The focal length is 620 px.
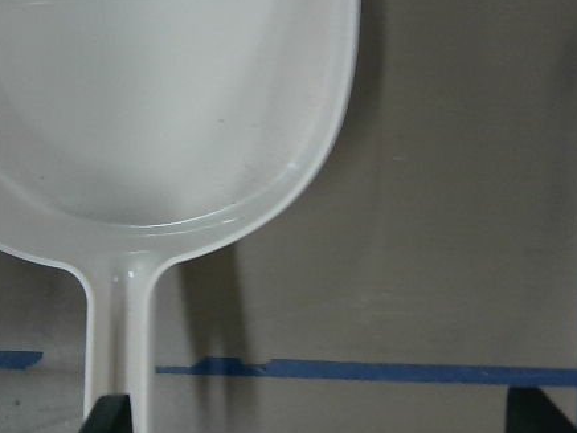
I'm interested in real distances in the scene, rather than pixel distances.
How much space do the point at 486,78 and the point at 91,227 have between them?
0.852 feet

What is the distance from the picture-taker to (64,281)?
1.281 ft

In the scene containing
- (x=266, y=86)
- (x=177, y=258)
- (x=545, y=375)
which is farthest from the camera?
(x=545, y=375)

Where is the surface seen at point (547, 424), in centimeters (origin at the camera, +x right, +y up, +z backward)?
(5.3, -4.3, -13.1)

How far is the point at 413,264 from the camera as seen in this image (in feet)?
1.28

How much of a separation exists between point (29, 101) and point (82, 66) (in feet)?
0.13

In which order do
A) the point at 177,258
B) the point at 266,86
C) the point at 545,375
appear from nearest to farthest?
the point at 177,258 → the point at 266,86 → the point at 545,375

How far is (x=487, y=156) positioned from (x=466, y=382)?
141 millimetres

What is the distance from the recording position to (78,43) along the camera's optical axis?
37.8 cm

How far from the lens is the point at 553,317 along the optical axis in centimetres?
39.3

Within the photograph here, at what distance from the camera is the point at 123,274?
34.1cm

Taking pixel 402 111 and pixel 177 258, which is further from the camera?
pixel 402 111

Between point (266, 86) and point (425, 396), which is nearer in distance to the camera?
point (266, 86)

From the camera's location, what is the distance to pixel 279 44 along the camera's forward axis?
364 mm

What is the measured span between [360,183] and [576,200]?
5.27 inches

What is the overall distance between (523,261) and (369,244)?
0.10 meters

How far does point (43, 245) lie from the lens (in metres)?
0.34

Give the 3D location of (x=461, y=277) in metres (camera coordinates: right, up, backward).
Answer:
(0.108, -0.038, -0.391)

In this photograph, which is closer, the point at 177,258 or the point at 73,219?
the point at 177,258

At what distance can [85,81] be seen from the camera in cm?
37.9

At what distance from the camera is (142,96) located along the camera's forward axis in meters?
0.38

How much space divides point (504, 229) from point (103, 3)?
287 millimetres

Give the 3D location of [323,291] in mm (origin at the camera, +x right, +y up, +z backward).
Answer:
(22, -47, -392)
